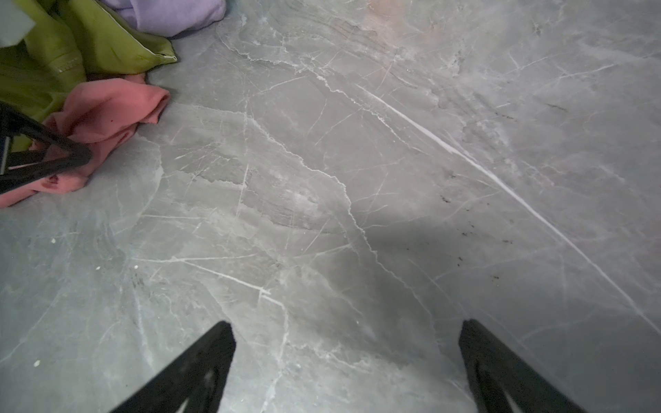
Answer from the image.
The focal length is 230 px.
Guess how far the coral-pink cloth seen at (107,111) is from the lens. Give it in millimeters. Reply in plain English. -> Maybe 247 mm.
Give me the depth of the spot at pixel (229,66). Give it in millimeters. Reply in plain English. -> About 292 mm from the camera.
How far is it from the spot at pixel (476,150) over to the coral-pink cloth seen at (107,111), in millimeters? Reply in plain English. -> Around 375 mm, point to point.
